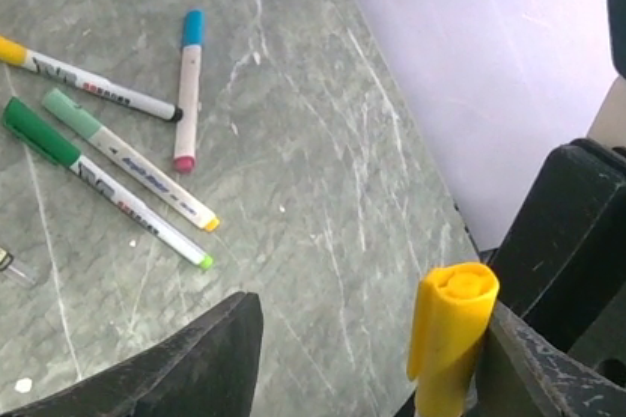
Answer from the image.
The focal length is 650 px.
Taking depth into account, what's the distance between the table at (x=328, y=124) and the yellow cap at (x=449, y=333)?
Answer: 46.0 cm.
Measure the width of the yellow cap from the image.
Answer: 1.3 cm.
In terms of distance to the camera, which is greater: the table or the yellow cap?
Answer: The table.
